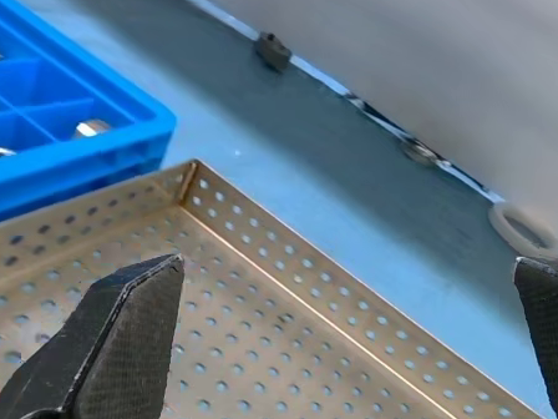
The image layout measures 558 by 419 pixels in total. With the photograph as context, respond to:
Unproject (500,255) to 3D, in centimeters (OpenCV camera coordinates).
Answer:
(23.0, 4.8, 50.3)

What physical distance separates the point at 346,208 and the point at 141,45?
28.1cm

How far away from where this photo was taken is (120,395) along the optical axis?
0.230 ft

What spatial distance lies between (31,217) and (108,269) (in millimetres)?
56

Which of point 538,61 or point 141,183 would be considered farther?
point 538,61

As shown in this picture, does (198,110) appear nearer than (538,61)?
Yes

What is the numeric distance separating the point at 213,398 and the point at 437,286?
232 mm

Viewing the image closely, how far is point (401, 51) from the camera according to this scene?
24.19 inches

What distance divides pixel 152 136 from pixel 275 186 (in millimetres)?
142

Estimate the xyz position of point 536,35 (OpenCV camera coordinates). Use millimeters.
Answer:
(277, -187, 524)

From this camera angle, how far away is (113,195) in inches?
10.70

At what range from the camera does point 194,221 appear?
1.096ft

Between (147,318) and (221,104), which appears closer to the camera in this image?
(147,318)

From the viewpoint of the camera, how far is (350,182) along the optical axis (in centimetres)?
48.5

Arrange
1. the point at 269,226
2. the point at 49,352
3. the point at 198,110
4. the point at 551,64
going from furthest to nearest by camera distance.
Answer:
the point at 551,64 > the point at 198,110 > the point at 269,226 > the point at 49,352

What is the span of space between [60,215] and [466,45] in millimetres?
499

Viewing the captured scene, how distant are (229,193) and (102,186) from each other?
78 mm

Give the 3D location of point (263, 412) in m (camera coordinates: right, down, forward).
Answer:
(-0.008, 0.100, 0.240)

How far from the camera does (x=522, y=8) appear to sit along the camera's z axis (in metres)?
0.524

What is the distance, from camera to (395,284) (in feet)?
1.216

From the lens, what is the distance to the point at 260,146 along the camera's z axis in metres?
0.460

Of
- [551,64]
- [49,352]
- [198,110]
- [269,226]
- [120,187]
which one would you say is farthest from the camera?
[551,64]

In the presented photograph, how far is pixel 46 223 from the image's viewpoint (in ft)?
0.781
